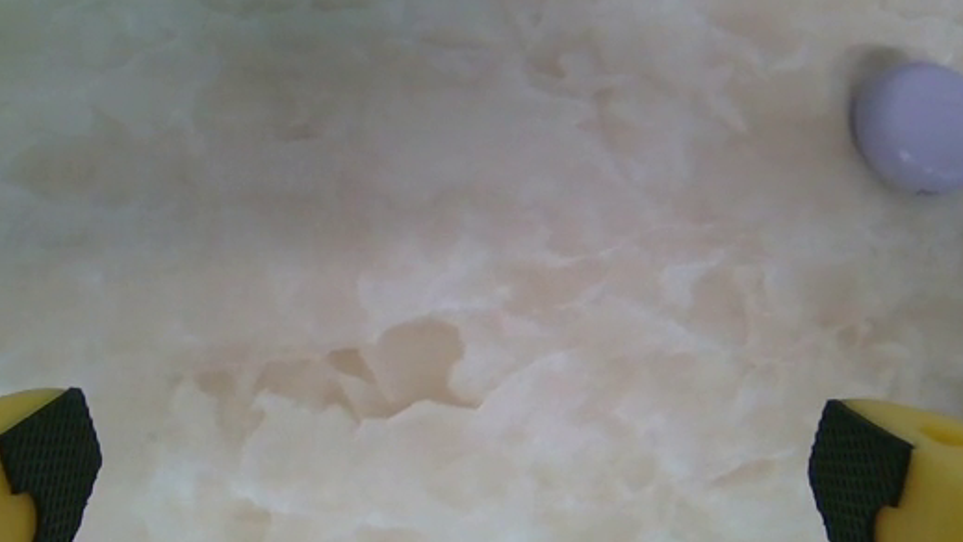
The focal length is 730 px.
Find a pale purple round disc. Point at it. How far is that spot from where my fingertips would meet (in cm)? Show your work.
Where the fingertips would meet: pixel (454, 432), depth ≈ 9.4 cm
Pale purple round disc: pixel (924, 130), depth ≈ 25.3 cm
Ahead = object depth - fingertip depth = 25.3 - 9.4 = 15.9 cm
Right of the fingertips ≈ 16.6 cm
Down from the fingertips ≈ -4.6 cm
Straight-line distance = √(ahead² + right² + down²) = √(15.9² + 16.6² + (-4.6)²) = 23.4 cm
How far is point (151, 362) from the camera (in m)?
0.20
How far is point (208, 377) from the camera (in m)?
0.20
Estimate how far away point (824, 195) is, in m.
0.26
